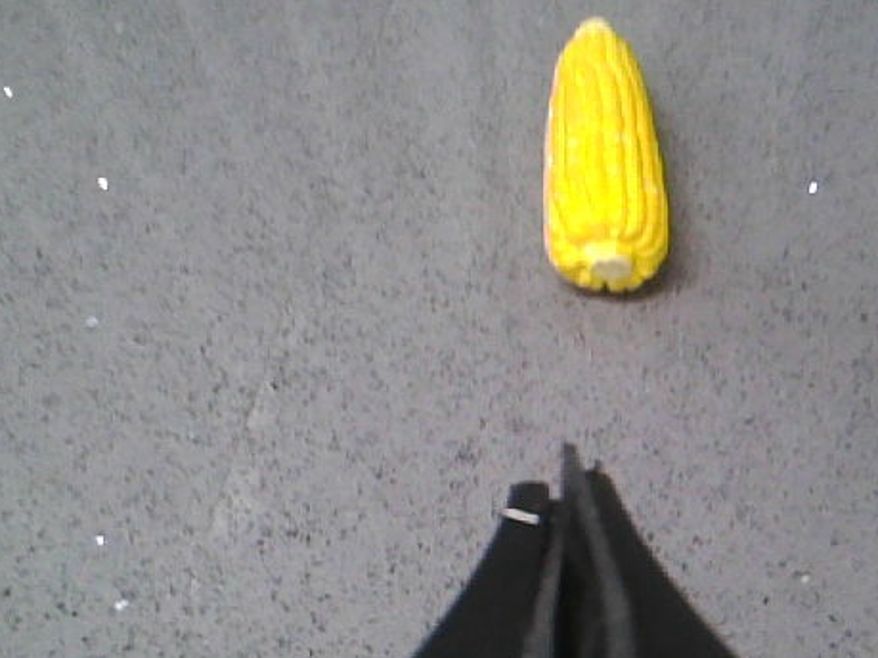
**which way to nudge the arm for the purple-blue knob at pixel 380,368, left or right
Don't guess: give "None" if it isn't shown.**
None

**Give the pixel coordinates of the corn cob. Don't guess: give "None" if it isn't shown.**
607,155

